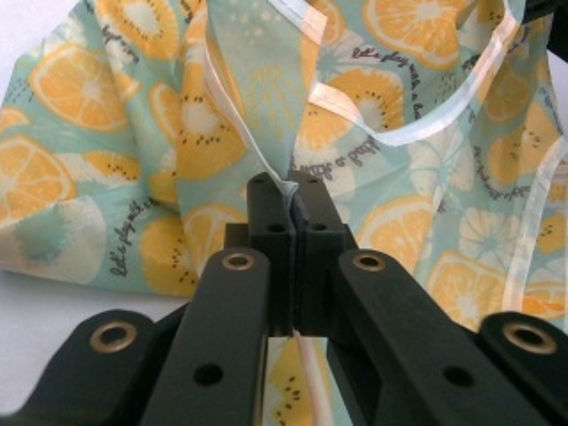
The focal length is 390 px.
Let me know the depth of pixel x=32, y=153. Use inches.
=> 5.7 inches
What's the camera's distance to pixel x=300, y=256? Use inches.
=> 3.5 inches
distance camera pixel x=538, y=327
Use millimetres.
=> 63 millimetres
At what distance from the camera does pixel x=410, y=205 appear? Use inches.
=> 5.4 inches
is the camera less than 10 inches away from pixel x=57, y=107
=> Yes
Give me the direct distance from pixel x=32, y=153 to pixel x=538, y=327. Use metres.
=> 0.166 metres
